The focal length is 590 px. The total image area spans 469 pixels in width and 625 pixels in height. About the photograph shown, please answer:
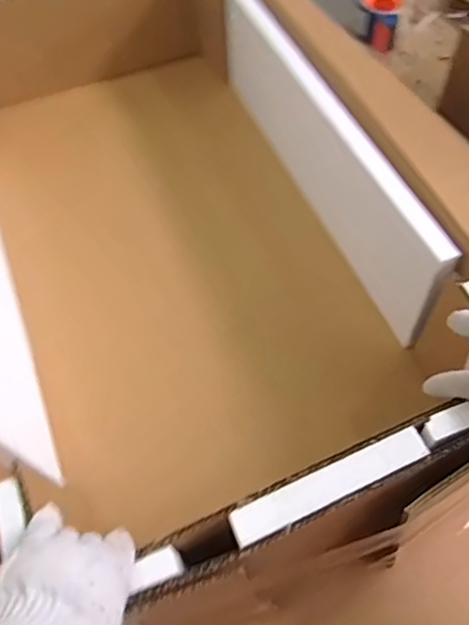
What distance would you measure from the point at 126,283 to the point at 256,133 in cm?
33.3

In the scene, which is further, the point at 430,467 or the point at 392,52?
the point at 392,52

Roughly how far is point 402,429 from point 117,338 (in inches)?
14.75

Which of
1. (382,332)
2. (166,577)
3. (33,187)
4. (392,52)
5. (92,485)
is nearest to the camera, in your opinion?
(166,577)

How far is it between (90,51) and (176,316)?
1.609 ft

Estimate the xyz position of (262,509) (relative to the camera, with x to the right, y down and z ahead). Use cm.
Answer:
(2.2, 15.0, 44.4)

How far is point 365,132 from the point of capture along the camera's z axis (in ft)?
2.156

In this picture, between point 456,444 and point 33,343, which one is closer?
point 456,444

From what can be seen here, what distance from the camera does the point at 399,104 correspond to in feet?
3.131

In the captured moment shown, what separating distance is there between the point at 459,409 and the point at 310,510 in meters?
0.145

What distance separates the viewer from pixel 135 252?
0.805 m

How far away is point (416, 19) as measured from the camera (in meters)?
1.249

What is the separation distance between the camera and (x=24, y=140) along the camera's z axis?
3.057 ft

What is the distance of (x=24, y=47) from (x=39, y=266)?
0.370 m

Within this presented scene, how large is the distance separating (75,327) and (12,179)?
0.327 meters

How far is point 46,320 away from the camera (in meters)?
0.734

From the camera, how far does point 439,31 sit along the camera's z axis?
1.194 meters

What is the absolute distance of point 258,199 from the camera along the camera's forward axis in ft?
2.776

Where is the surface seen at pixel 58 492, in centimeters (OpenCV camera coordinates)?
(-18.0, 18.5, 60.2)

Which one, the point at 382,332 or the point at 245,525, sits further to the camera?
the point at 382,332

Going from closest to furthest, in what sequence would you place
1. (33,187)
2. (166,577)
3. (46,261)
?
(166,577) → (46,261) → (33,187)

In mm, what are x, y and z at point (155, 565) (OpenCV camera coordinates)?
(-57, 183, 424)

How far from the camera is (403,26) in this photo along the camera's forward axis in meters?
1.209
